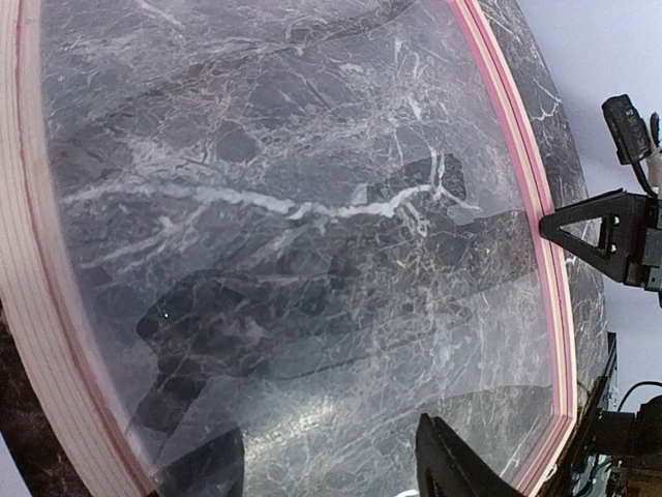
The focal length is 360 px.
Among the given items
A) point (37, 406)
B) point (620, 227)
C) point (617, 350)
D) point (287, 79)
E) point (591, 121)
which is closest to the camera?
point (37, 406)

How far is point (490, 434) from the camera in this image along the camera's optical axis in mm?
199

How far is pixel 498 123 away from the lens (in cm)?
24.9

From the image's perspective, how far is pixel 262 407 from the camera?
0.118 m

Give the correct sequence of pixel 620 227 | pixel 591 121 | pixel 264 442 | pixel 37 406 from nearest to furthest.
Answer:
1. pixel 37 406
2. pixel 264 442
3. pixel 620 227
4. pixel 591 121

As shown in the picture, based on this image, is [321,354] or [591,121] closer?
[321,354]

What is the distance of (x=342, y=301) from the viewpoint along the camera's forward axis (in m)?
0.143

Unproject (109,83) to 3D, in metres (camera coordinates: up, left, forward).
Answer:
(0.058, 0.074, 0.098)

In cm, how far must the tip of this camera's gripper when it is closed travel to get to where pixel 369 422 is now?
5.9

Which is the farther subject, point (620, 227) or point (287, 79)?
point (620, 227)

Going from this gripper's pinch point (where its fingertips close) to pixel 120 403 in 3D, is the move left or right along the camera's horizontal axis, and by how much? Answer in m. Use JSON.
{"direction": "left", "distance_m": 0.064}

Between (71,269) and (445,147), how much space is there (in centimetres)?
19.7

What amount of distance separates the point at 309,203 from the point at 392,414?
0.103 metres

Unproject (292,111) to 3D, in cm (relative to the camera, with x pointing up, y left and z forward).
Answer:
(5.8, 1.2, 14.0)

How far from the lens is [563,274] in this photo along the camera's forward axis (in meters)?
0.256

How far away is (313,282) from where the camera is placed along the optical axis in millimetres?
136

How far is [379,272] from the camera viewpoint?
156 mm

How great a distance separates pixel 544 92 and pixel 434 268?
1.152ft

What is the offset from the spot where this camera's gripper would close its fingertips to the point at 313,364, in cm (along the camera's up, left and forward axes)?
(1.0, 0.6, 4.0)

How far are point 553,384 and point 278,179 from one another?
309 millimetres

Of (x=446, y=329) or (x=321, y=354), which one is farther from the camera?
(x=446, y=329)

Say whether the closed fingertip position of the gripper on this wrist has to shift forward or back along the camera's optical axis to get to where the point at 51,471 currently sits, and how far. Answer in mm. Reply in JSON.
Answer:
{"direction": "back", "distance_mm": 19}

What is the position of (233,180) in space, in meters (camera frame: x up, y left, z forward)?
(0.025, 0.032, 0.122)

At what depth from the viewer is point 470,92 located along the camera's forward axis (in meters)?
0.231

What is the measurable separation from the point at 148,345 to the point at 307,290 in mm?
62

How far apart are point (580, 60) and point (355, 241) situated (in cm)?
56.4

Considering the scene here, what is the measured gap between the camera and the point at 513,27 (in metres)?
0.343
